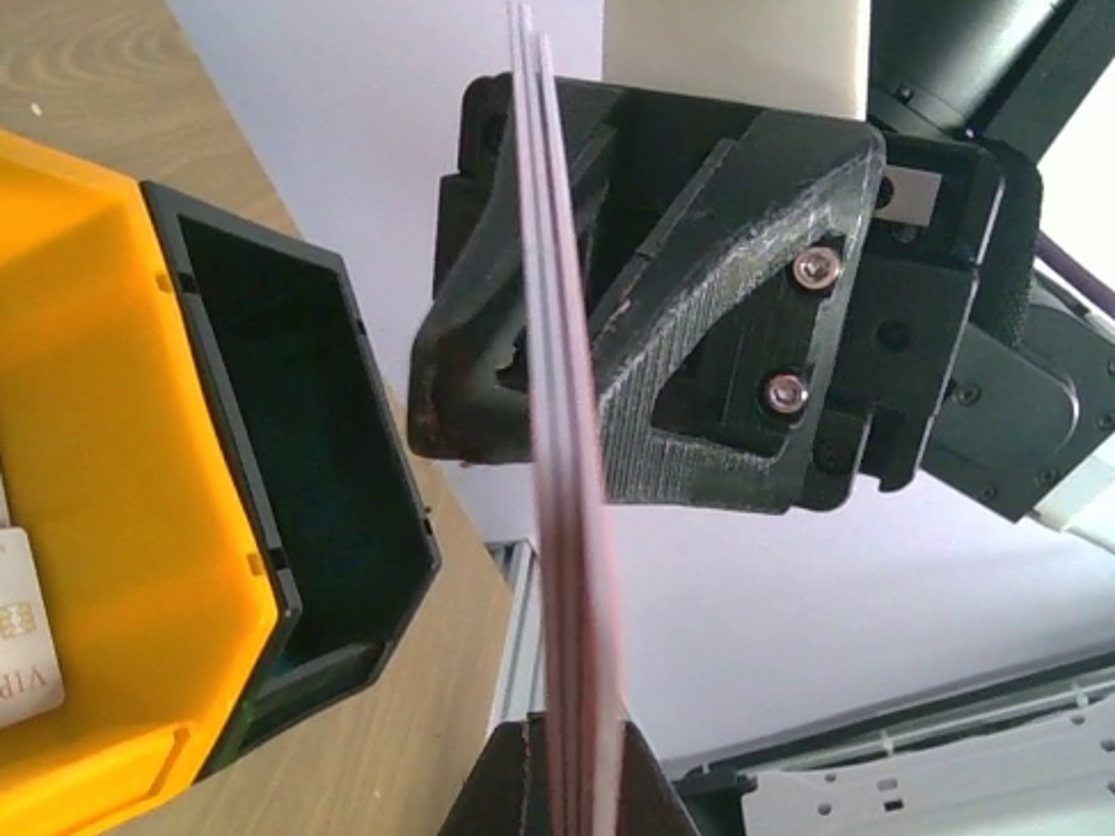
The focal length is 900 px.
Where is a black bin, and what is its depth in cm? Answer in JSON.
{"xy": [280, 346], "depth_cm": 37.9}
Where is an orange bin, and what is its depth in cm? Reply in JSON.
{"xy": [35, 248], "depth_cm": 26.1}
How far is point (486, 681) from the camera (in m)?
0.565
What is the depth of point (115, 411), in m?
0.261
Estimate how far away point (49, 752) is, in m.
0.233
